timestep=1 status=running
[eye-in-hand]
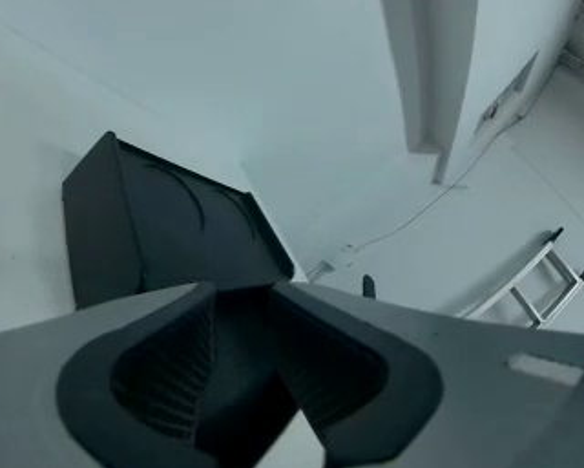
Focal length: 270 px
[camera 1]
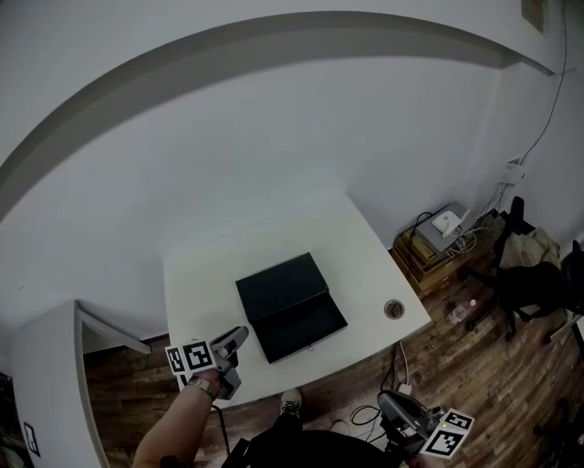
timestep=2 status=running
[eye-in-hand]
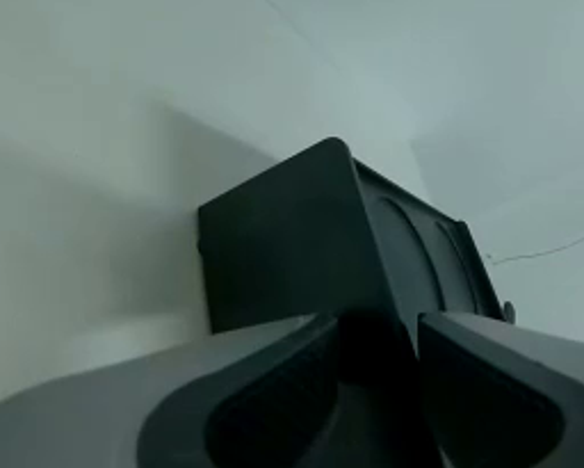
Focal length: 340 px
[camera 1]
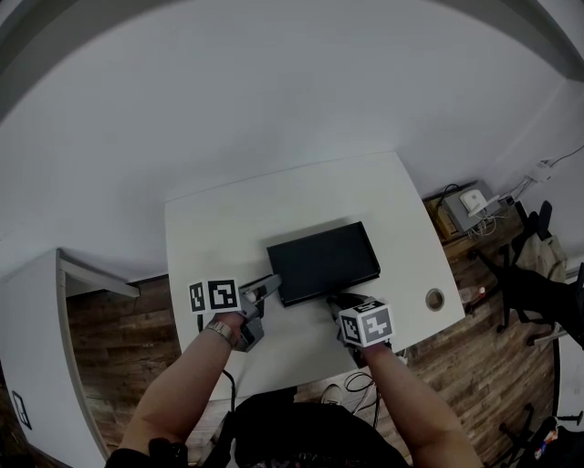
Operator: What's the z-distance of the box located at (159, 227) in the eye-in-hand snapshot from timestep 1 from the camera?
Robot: 190 mm or so.
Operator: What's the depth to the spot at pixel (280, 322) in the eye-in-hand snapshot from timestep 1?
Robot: About 116 mm from the camera.
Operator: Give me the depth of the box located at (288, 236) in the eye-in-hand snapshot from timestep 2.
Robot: Maybe 122 mm.
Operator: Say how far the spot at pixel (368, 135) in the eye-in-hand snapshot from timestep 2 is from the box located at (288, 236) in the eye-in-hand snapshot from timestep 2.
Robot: Approximately 345 mm.
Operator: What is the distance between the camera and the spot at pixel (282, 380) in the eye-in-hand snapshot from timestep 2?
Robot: Its depth is about 82 mm.
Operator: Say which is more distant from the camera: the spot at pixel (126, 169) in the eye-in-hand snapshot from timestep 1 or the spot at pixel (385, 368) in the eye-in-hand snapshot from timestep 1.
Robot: My answer is the spot at pixel (126, 169) in the eye-in-hand snapshot from timestep 1.
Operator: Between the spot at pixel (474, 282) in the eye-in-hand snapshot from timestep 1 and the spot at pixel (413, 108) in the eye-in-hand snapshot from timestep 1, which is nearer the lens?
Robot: The spot at pixel (413, 108) in the eye-in-hand snapshot from timestep 1 is closer to the camera.
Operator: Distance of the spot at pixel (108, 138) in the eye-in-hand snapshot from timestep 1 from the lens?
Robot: It's about 169 mm away.
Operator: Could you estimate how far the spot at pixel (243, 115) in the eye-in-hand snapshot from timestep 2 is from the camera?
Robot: Approximately 214 mm.
